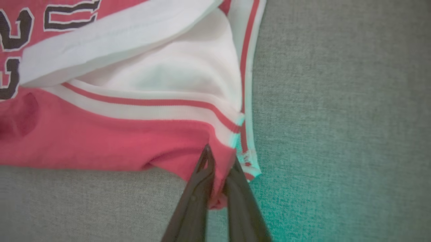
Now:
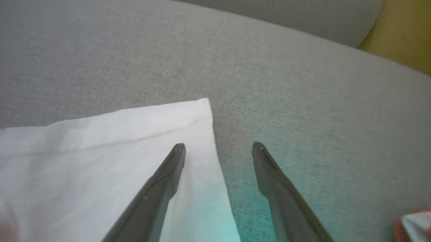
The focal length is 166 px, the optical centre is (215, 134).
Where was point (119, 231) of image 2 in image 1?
on the gripper
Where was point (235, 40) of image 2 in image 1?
out of view
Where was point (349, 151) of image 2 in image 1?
out of view
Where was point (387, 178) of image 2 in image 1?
out of view
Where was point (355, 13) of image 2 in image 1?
out of view
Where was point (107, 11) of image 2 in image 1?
out of view
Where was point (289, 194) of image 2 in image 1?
on the gripper
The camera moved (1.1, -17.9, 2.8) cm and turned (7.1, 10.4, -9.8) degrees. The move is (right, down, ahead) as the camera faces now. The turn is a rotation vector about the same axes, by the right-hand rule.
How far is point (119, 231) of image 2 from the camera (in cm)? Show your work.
Same point in image 1: it moves with the camera, so can't triangulate
Depth ≈ 5.5 cm
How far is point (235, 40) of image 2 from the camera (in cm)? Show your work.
Same point in image 1: out of view, so can't triangulate
Depth ≈ 15.3 cm
